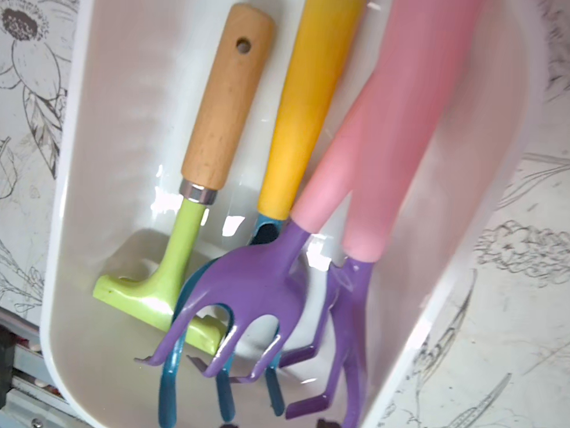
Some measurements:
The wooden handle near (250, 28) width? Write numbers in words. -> two centimetres
